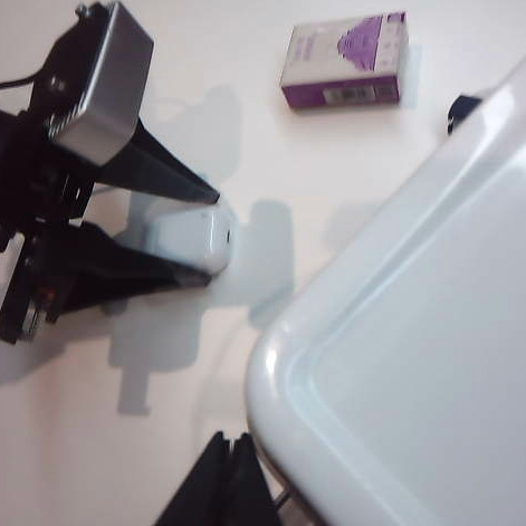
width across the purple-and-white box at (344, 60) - 7.6 cm
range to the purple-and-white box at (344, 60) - 31.5 cm
